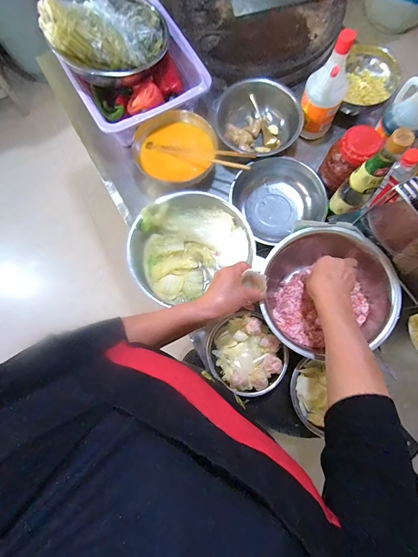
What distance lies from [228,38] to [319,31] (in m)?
0.23

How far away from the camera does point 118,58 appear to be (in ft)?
2.05

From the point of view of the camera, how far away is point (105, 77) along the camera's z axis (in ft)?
2.04

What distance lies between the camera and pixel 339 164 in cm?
58.0

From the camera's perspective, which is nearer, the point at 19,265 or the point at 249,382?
the point at 249,382

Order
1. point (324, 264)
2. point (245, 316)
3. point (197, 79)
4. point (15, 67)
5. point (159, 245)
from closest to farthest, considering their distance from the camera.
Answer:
1. point (324, 264)
2. point (245, 316)
3. point (159, 245)
4. point (197, 79)
5. point (15, 67)

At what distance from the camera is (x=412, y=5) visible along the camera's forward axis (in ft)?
5.35

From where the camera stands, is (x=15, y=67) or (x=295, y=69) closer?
(x=295, y=69)

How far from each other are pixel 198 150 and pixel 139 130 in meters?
0.15

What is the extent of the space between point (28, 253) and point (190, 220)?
1.49 metres

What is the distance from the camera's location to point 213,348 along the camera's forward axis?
0.53 meters

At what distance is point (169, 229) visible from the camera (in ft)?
2.05

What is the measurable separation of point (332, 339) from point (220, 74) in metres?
0.71

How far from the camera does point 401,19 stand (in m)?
1.70

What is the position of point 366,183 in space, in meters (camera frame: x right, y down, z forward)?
(0.283, -0.170, 0.503)

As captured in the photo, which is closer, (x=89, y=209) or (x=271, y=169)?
(x=271, y=169)

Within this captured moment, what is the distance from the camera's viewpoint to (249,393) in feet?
1.65

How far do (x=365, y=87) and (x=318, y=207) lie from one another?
0.33 metres

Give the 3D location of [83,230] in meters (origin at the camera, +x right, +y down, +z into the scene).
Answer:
(-0.768, -0.292, 1.725)

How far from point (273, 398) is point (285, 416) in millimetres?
37

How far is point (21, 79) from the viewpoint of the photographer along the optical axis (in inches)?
66.51

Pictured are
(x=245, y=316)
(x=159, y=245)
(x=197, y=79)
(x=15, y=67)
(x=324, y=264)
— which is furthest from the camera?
(x=15, y=67)

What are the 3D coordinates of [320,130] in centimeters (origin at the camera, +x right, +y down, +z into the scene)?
(27.5, -36.4, 69.7)
